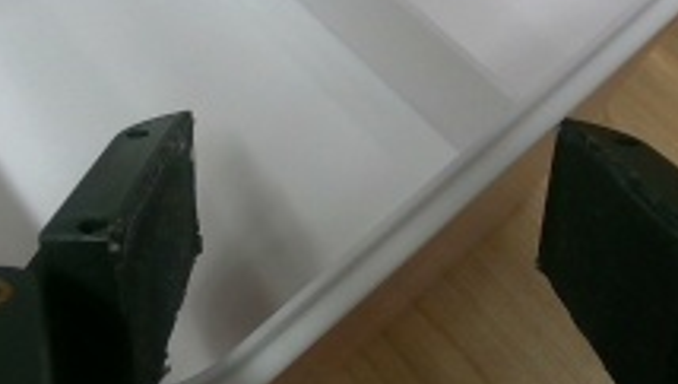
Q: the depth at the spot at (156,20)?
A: ~194 mm.
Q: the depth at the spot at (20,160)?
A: ~179 mm.
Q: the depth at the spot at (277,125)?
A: ~182 mm.
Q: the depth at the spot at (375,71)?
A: ~187 mm.
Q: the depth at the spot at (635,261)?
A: ~81 mm.
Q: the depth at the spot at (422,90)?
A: ~176 mm.
